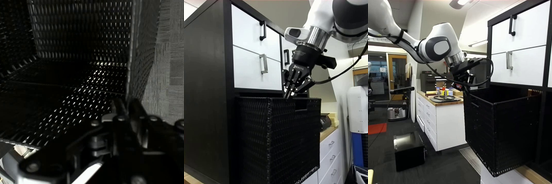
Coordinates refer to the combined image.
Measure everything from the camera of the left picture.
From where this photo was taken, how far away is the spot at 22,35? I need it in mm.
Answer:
395
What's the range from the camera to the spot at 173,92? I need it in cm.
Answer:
140
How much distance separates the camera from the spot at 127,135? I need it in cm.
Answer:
10
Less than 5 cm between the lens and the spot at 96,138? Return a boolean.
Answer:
false
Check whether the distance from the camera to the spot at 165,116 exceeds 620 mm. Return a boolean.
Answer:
true
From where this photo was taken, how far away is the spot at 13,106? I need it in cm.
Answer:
28
